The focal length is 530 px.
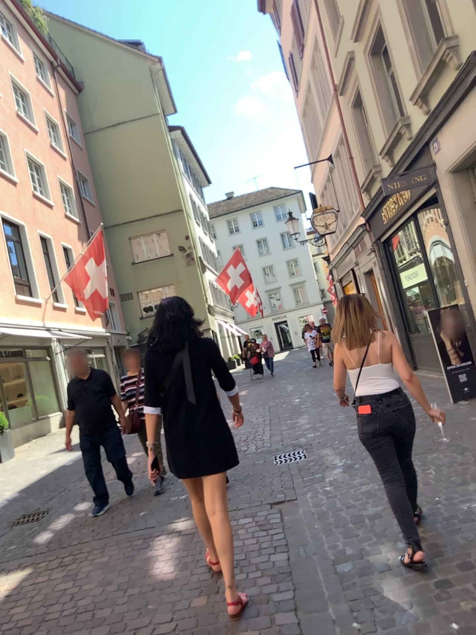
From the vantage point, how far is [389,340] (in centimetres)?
307

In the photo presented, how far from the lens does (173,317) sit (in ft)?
9.60

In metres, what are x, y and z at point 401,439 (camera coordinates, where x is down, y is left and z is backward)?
(0.70, -0.92, -2.98)

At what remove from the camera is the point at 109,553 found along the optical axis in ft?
13.1

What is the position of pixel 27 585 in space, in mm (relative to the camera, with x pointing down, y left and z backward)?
(1857, 1458, -3625)

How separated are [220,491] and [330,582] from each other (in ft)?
2.51

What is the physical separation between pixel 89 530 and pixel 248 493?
1.44 metres

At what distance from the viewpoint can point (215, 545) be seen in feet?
9.30

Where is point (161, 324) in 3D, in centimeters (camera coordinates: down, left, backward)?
(5, 43, -294)

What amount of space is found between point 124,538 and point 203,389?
2.10 metres

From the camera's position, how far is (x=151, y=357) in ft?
9.80

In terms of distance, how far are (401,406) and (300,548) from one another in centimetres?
117

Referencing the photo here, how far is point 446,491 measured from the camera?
3.77 m

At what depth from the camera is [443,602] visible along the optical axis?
7.84 feet

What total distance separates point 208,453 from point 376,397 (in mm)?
1021

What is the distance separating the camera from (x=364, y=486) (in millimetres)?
4312

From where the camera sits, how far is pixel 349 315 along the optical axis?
3.08m
